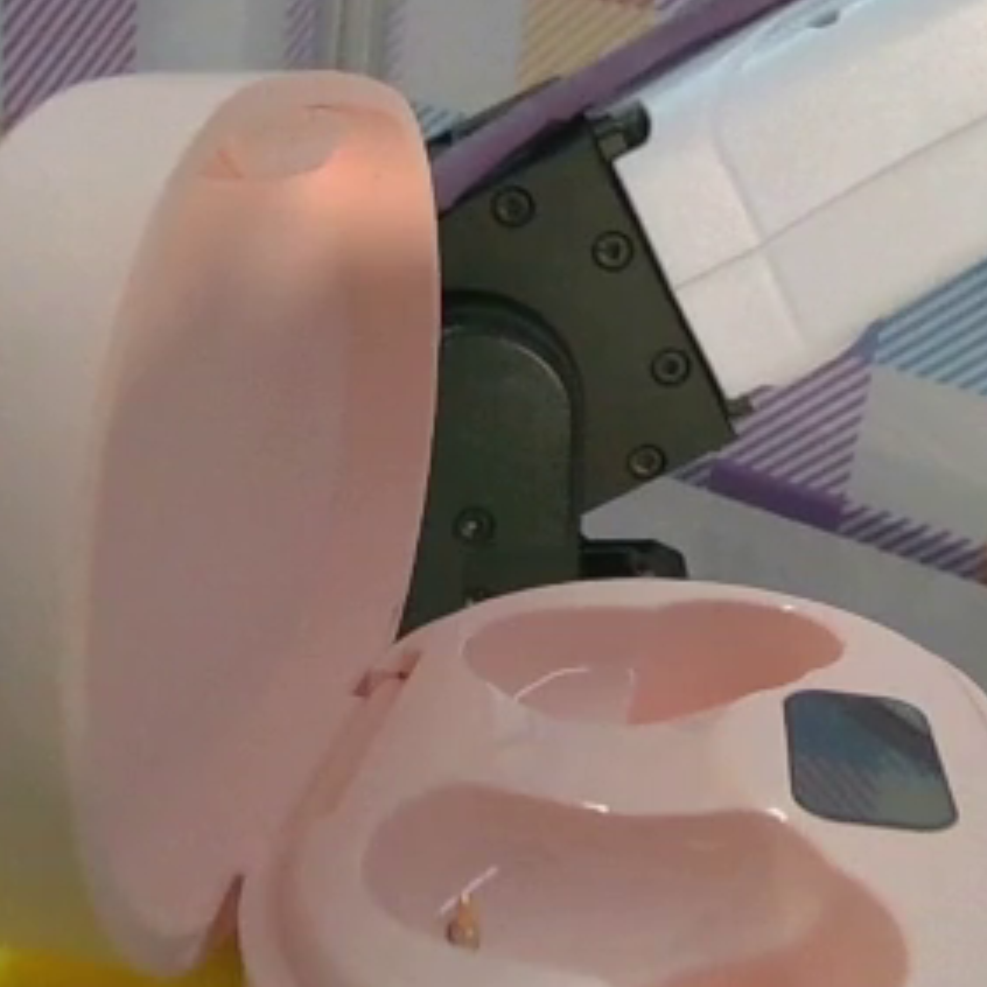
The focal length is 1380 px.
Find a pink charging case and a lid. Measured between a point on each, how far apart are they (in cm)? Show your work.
Pink charging case: at (607, 869), depth ≈ 6.5 cm
Lid: at (57, 666), depth ≈ 4.6 cm
Difference in the image plane ≈ 2.3 cm
Depth difference = 6.5 − 4.6 = 1.9 cm
Distance = √(difference in the image plane² + depth difference²) = √(2.3² + 1.9²) = 3.0 cm
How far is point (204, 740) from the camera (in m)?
0.068
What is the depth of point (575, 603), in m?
0.094
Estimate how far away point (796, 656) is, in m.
0.093
